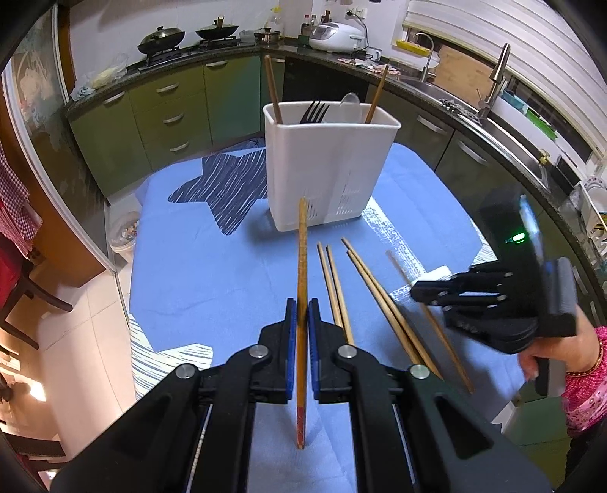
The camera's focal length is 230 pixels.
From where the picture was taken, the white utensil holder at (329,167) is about 23.8 cm away.
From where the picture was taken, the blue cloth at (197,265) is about 27.5 cm away.
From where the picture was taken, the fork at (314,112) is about 23.4 cm away.
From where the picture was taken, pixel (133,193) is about 131.3 cm away.
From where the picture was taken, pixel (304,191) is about 25.9 cm away.
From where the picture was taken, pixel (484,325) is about 12.1 cm away.
